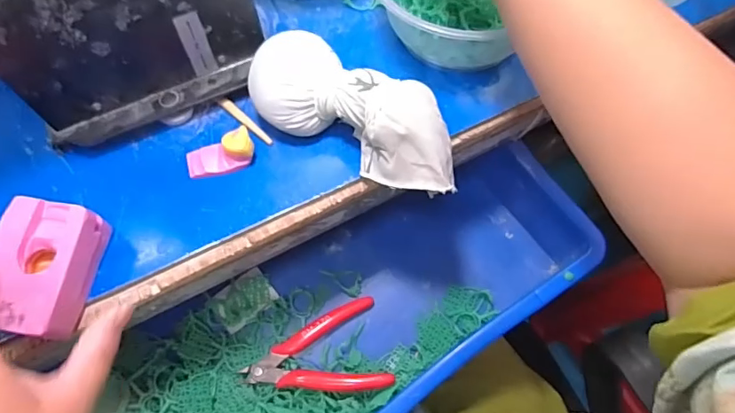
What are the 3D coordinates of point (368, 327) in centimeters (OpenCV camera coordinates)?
(0.1, 10.4, 42.5)

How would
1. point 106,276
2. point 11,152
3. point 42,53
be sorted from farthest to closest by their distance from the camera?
point 11,152
point 106,276
point 42,53

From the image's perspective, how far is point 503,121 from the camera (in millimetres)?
350

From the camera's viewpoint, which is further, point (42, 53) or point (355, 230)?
point (355, 230)

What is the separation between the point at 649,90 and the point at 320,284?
29.6 centimetres

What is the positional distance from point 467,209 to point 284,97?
215 millimetres

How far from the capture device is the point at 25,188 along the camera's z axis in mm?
327

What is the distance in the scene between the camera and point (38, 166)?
334 mm

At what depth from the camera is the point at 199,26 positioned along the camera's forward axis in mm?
303

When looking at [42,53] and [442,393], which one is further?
[442,393]

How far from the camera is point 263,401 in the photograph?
0.39 meters

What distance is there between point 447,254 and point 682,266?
0.727ft

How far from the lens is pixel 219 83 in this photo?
33.6 centimetres

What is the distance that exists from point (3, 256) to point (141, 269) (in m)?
0.07

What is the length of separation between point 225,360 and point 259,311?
0.156ft

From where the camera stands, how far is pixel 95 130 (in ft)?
1.06

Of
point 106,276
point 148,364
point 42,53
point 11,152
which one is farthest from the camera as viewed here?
point 148,364

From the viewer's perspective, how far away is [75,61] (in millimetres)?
285

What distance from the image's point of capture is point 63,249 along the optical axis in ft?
0.88

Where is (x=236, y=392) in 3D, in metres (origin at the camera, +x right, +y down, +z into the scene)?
(-0.105, 0.150, 0.397)

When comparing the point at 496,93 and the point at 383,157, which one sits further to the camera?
the point at 496,93

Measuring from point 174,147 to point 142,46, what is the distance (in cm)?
6.7

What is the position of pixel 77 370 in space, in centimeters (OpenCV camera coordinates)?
(-13.7, 7.8, 23.3)
